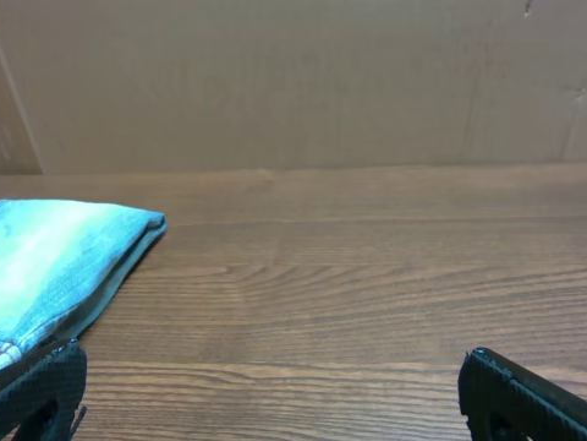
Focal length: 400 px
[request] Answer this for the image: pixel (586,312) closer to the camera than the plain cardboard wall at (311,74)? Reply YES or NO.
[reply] YES
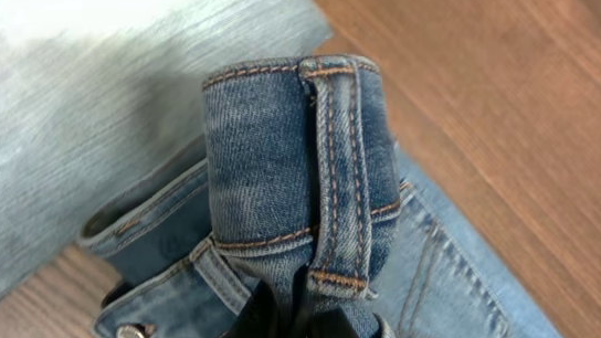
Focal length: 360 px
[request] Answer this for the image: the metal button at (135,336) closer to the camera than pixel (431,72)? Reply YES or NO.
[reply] YES
